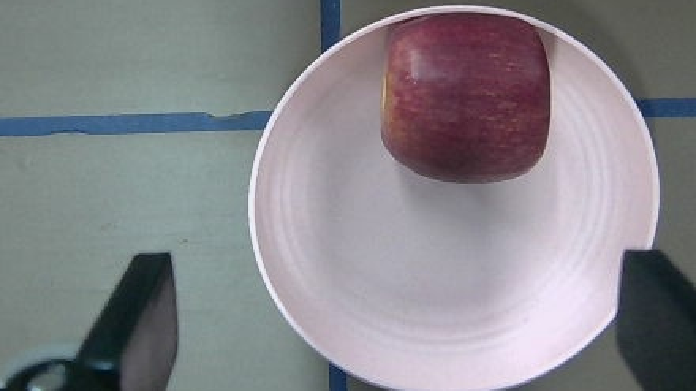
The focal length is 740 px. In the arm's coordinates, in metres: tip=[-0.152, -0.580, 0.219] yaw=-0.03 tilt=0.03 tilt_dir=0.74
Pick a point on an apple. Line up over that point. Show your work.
Apple: at (467, 73)
Where the gripper would land: (366, 95)
Offset right in the picture ~ 0.038 m
Offset up in the picture ~ 0.021 m
Picture right, in the arm's axes = (cos(yaw), sin(yaw)) = (cos(-0.03), sin(-0.03)) = (1.000, -0.030)
Picture up, in the arm's axes = (-sin(yaw), cos(yaw)) = (0.030, 1.000)
Move = offset right * picture right + offset up * picture up = 0.038 * (1.000, -0.030) + 0.021 * (0.030, 1.000) = (0.039, 0.020) m
Goal = tip + move = (-0.152, -0.580) + (0.039, 0.020) = (-0.113, -0.560) m
Distance to move = sqrt(0.039**2 + 0.020**2) = 0.044 m
Lined up to begin with (within 0.02 m)? 0.044 >= 0.02, so no
